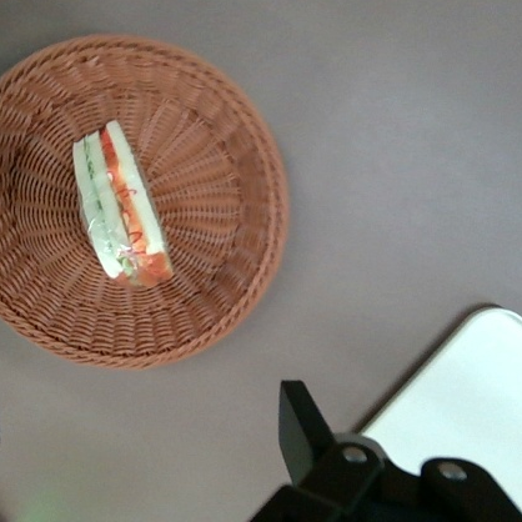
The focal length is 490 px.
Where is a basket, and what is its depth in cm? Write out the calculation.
Position in the image: (204, 146)
Edge pixels: (105, 365), (131, 37)
Size in the image = √((131 - 105)² + (365 - 37)²) = 329 px
Real size ≈ 28.8 cm
Depth = focal length · real size / size in the image = 490 · 28.8 / 329 = 42.9 cm
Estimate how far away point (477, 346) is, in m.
0.49
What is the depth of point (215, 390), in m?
0.52
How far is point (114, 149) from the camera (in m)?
0.41
